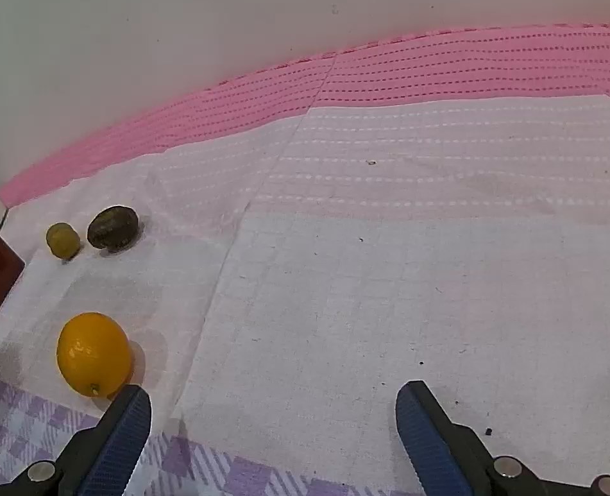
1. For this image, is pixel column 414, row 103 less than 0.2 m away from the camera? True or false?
false
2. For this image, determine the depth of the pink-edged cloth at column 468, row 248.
The camera is 0.155 m from the pink-edged cloth at column 468, row 248.
